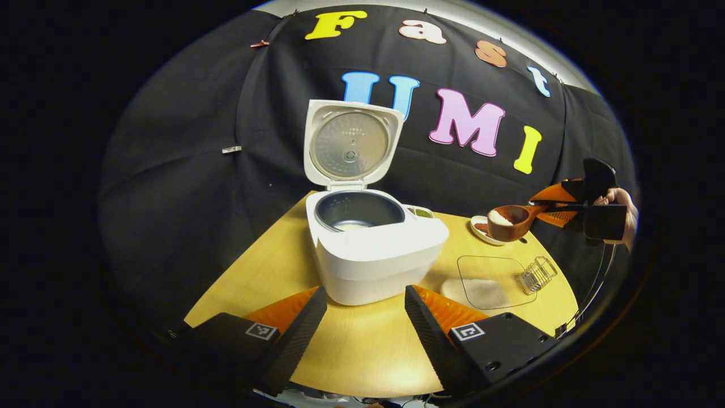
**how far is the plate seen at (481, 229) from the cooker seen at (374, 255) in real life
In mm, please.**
Around 616mm.

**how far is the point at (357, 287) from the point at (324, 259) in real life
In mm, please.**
Around 73mm.

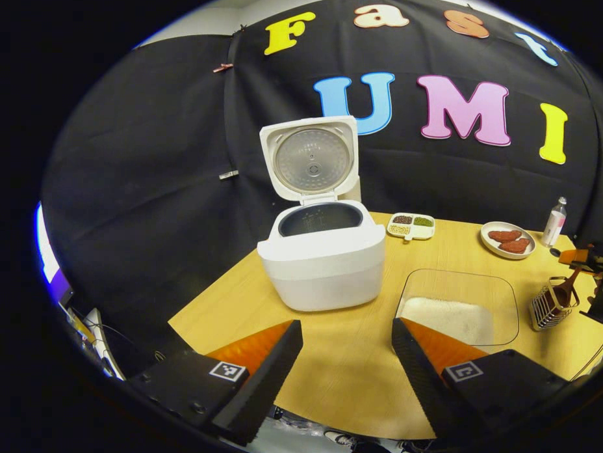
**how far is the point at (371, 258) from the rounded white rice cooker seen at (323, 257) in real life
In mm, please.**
Around 77mm.

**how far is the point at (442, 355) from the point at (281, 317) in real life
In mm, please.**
Around 392mm.

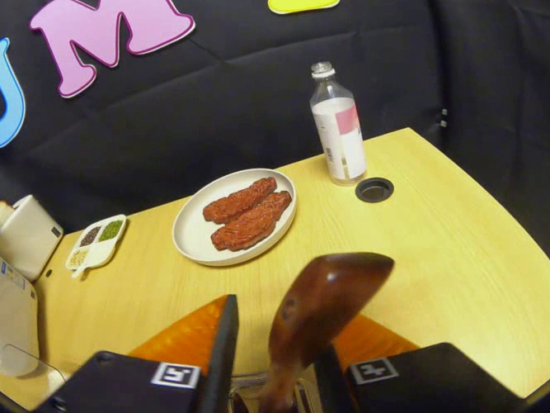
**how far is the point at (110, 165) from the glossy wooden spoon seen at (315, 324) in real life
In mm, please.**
Around 644mm.

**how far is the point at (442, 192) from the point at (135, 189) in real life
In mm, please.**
Around 649mm.

